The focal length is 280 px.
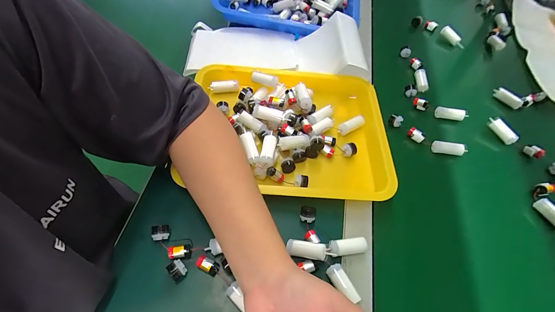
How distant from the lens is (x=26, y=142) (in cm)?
21.2

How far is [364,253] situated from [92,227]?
13.31 inches

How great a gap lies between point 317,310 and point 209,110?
25.3 cm

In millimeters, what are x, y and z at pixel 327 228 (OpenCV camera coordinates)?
(72, 105, 401)

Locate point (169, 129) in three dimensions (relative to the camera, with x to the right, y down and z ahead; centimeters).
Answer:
(-12.5, -3.0, 31.8)

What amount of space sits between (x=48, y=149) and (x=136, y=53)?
0.125m

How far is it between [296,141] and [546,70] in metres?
0.796

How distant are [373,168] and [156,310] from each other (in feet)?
1.142

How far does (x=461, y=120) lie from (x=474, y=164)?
0.101 m

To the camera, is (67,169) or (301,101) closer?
(67,169)

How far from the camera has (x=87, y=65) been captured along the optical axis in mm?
234

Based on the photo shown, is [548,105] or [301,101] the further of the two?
[548,105]

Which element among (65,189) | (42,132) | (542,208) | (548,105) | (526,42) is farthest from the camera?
(526,42)

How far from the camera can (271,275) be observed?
0.258m

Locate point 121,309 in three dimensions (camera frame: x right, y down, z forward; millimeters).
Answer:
(-180, 177, 312)

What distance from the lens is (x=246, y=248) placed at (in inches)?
10.77

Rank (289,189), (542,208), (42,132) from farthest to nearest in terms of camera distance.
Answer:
(542,208) → (289,189) → (42,132)

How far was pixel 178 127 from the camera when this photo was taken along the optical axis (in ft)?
1.113

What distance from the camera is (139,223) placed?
14.76 inches

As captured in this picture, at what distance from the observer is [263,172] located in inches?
16.31

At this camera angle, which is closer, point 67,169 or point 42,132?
point 42,132

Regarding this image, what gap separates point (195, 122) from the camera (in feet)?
1.086

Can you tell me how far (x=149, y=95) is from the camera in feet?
0.925
